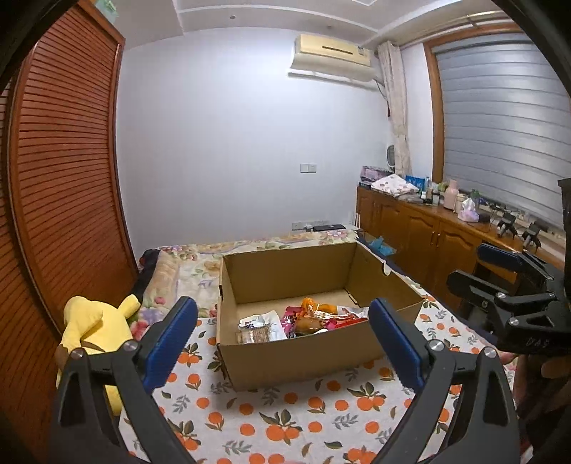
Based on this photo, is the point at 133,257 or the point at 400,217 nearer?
the point at 133,257

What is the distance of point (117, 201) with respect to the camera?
0.891m

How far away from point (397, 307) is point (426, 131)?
201.8 centimetres

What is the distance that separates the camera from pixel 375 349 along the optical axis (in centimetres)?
29.4

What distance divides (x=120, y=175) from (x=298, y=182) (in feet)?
5.943

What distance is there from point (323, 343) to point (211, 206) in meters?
1.954

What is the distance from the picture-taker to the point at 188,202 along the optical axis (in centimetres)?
193.1

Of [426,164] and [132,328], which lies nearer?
[132,328]

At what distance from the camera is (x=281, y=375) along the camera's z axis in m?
0.264

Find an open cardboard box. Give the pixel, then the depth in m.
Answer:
(296, 361), 0.253 m

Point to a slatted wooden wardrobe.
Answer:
(64,160)

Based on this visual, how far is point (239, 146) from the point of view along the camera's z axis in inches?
73.46

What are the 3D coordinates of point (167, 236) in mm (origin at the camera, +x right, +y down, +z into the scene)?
(-1176, -6, 1992)

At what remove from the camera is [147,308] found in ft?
2.157

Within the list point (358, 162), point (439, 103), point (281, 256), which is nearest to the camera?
point (281, 256)

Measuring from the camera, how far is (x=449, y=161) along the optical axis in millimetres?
1459

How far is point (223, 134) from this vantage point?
70.29 inches

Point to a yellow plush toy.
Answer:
(96, 332)

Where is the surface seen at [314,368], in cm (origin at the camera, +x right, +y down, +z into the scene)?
(4.4, 18.9, 27.3)

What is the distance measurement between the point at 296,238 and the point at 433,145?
5.004 feet

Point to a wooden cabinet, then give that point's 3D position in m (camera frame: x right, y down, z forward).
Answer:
[428, 232], at (1.066, -0.036, 1.371)
